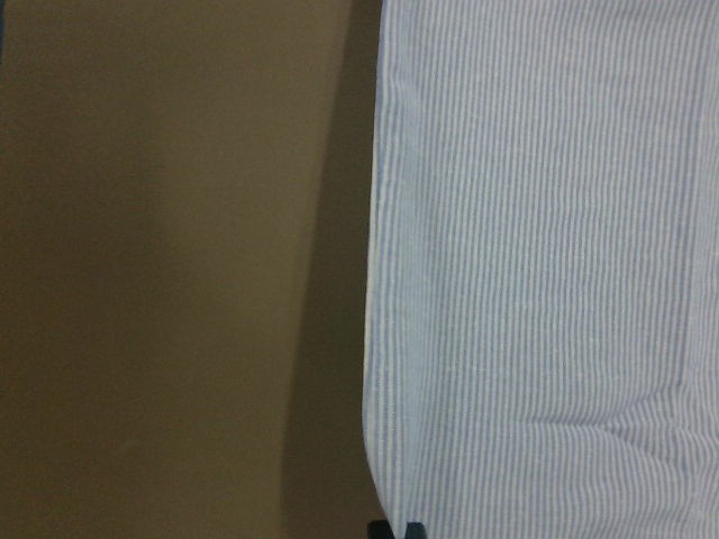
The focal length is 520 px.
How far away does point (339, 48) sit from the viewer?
19.8 centimetres

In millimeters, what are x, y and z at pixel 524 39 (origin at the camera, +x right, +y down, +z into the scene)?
(62, -89, 198)

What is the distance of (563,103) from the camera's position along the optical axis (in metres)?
0.198

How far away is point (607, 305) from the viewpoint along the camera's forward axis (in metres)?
0.197

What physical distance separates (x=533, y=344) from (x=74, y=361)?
171 millimetres

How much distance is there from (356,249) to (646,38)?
0.451ft

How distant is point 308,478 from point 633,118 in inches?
7.20

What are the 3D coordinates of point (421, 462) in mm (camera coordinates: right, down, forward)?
(23, 69, 191)

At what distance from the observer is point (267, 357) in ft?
0.639

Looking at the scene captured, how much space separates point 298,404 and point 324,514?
4.2cm

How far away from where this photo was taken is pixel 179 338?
0.195 metres

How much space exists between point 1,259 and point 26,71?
7.2 centimetres

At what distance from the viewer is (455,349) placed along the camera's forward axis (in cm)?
19.4

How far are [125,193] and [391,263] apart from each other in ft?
0.339

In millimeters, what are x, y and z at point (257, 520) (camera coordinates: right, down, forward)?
(-38, 92, 193)

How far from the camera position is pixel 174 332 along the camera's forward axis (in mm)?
195

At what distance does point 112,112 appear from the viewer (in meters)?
0.196

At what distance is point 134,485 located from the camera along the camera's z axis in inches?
7.60
